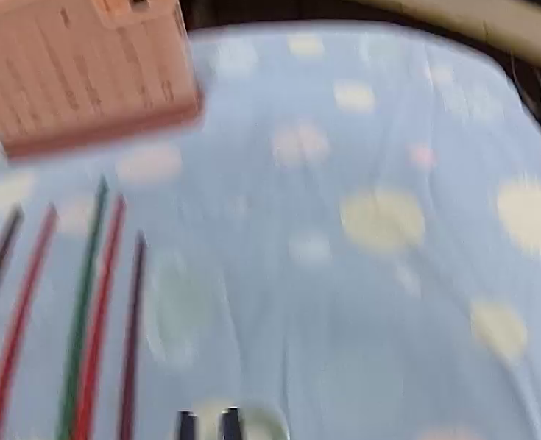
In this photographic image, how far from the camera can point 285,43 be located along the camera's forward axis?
0.430 m

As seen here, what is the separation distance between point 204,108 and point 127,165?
3.48 inches

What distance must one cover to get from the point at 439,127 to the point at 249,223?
169 mm

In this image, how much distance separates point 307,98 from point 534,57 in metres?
0.305

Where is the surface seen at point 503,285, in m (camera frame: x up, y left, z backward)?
(-0.029, -0.129, -0.227)

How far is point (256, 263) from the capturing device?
0.825 ft

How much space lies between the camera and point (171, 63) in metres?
0.328

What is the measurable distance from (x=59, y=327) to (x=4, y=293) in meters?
0.057

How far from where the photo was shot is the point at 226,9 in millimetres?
907

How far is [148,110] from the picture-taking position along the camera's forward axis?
0.349m

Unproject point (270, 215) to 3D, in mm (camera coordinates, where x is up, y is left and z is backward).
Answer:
(3, 0, -278)

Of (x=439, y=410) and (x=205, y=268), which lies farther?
(x=205, y=268)

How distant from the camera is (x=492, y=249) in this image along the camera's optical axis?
0.246m

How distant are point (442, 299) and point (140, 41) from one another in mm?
261

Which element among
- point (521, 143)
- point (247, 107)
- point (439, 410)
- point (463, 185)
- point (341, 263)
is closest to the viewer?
point (439, 410)

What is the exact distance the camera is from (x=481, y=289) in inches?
8.89

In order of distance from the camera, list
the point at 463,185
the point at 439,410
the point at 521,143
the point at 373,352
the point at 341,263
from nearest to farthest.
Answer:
the point at 439,410 → the point at 373,352 → the point at 341,263 → the point at 463,185 → the point at 521,143

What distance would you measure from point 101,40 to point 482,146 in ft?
0.928

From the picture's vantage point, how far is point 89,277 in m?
0.257

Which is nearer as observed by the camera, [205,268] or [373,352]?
[373,352]

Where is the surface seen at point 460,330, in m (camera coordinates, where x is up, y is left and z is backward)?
(-0.050, -0.095, -0.209)

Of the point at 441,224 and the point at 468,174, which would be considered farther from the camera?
the point at 468,174

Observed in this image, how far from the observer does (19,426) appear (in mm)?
190
